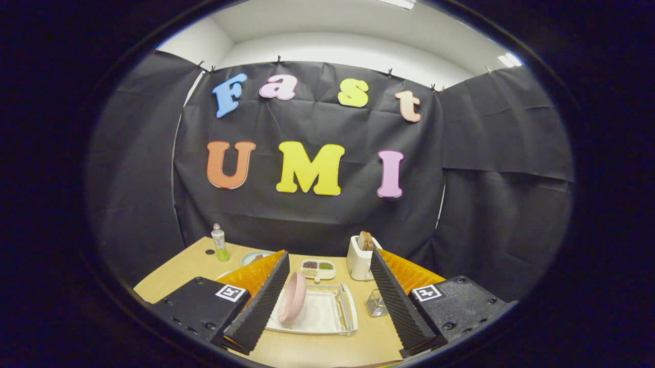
> From the camera's point of view, is point [335, 204] or point [353, 270] farther away?
Point [335, 204].
> depth check: point [356, 70] vs point [470, 160], which is farther
Point [356, 70].
> Depth check: which is nearer the camera, point [293, 260] or point [280, 185]?
Point [293, 260].
> Find the distance between point [384, 196] and the camera. In mm, please.
931 mm.
> Measure how far point [353, 270] and point [384, 196] are from each other. In mm, please.
514 mm.
> how far away is point [280, 185] from point [356, 70]
In mm, please.
1013 mm.
> I want to know how far point [293, 260] is from point [335, 204]. In mm, please.
409 mm.
